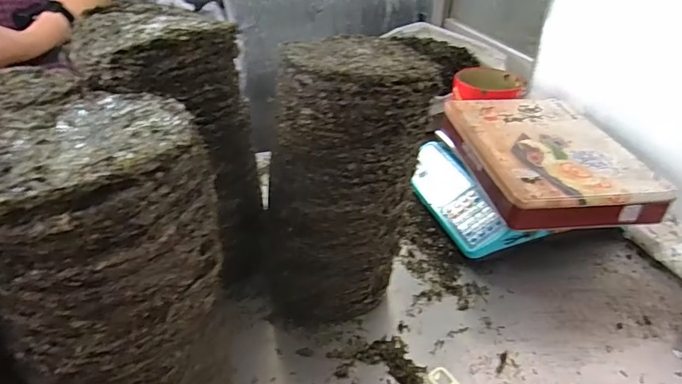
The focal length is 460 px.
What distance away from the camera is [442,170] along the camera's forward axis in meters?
0.996

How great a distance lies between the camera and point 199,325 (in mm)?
463

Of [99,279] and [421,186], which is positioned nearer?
[99,279]

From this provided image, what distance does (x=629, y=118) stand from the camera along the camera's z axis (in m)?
1.113

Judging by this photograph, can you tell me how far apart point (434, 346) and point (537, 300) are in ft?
0.697

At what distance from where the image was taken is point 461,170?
3.156 feet

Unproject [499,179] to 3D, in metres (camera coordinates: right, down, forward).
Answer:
(0.264, -0.020, 0.763)

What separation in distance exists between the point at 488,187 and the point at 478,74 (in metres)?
0.492

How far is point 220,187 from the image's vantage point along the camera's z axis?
65.0 cm

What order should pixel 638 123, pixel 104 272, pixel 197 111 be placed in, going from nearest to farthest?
pixel 104 272 → pixel 197 111 → pixel 638 123

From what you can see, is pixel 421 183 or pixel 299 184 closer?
pixel 299 184

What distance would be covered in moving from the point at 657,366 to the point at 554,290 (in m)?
0.176

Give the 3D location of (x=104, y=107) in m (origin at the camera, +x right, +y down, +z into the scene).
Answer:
(-0.232, -0.083, 0.448)

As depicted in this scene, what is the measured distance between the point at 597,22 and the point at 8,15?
1.294 metres

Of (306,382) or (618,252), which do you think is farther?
(618,252)

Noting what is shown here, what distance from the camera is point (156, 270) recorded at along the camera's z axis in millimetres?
382

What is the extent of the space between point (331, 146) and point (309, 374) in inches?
12.48

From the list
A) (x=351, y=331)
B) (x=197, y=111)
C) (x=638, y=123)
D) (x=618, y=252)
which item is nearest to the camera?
(x=197, y=111)

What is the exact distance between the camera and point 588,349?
685 mm

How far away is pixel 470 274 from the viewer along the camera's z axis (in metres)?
0.804

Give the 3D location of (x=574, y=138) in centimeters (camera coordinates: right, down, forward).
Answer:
(46.1, -10.6, 90.3)

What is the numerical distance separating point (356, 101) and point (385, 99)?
3.3cm

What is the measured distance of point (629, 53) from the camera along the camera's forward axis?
3.572 ft
